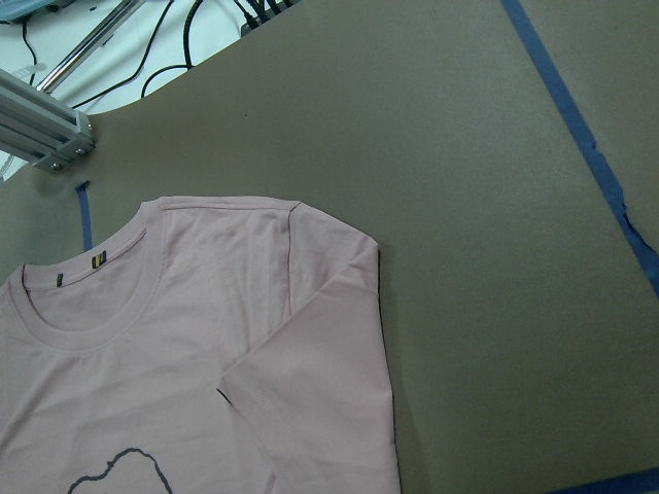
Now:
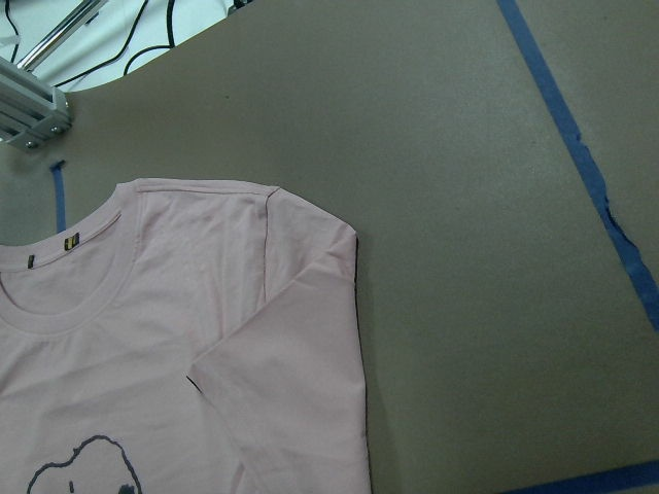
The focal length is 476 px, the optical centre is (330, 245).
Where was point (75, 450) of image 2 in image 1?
[109, 463]
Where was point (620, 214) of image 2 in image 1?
[638, 220]
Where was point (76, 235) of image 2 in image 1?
[103, 253]
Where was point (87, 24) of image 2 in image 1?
[102, 45]
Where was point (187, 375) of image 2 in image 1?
[218, 387]
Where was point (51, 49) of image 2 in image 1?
[69, 72]
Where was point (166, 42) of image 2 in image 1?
[183, 62]
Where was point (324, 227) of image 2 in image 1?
[346, 240]
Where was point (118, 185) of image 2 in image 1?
[143, 204]
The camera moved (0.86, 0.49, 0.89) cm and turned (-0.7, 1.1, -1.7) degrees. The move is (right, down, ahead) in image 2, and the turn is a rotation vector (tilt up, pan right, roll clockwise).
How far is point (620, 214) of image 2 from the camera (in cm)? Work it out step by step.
In image 1: (638, 220)
Lens distortion: small
Without the rotation = (638, 220) rotated by (0.7, -1.1, 1.7) degrees = (626, 223)
Parallax in y = 223 - 214 = 9 px, too small to triangulate
Estimated depth ≈ 26.1 cm
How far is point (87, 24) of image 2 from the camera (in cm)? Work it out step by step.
In image 1: (102, 45)
Lens distortion: small
Without the rotation = (102, 45) rotated by (0.7, -1.1, 1.7) degrees = (96, 29)
Parallax in x = 96 - 87 = 9 px, too small to triangulate
Estimated depth ≈ 65.4 cm
